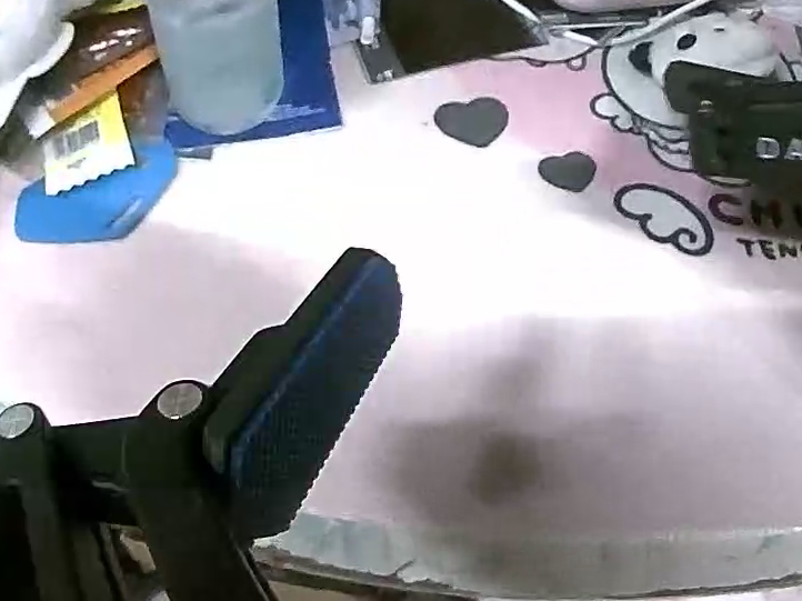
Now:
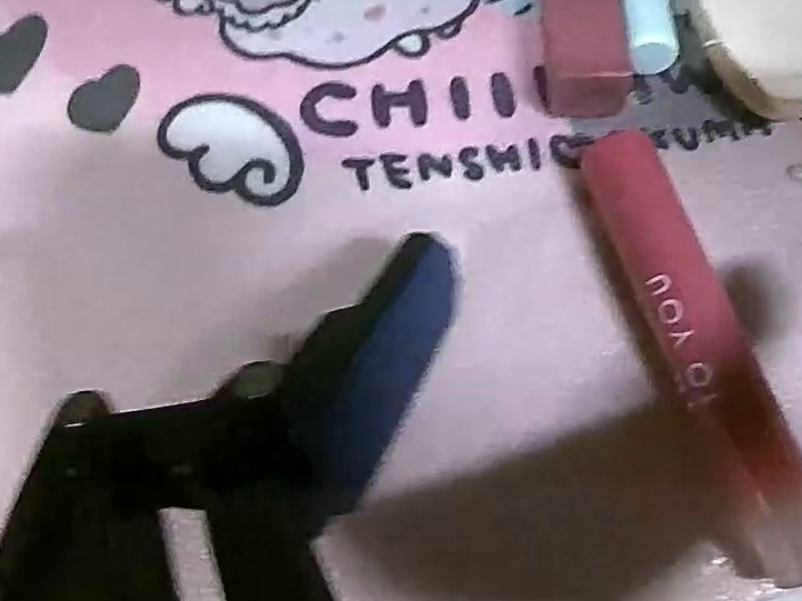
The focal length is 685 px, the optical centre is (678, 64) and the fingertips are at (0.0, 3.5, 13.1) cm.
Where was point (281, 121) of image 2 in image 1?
[697, 209]
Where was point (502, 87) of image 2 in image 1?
out of view
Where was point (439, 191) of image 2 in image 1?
[791, 264]
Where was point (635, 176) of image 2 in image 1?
out of view
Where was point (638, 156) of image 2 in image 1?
out of view
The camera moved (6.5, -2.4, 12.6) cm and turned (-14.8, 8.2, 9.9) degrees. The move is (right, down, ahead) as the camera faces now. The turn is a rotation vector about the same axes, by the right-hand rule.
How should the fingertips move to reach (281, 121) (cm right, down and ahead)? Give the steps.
In image 1: (697, 209)
Lens distortion: too large to triangulate
Depth ≈ 13.9 cm
Right of the camera ≈ -9.2 cm
Down from the camera ≈ 1.3 cm
From the fingertips = (right, down, depth) - fingertips = (-9.2, 1.3, 13.9) - (0.0, 3.5, 13.1) = (-9.2, -2.2, 0.8) cm
Would closing now pinch that exact spot? no
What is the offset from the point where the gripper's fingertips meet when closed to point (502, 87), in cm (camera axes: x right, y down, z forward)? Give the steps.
In image 1: out of view, so can't triangulate
Depth ≈ 16.4 cm
Right of the camera = (x - centre x) * depth / focal length = (502 - 678) * 16.4 / 685 = -4.2 cm
Down from the camera = (y - centre y) * depth / focal length = (87 - 64) * 16.4 / 685 = 0.6 cm
From the fingertips = (right, down, depth) - fingertips = (-4.2, 0.6, 16.4) - (0.0, 3.5, 13.1) = (-4.2, -2.9, 3.3) cm
Would closing now pinch that exact spot? no
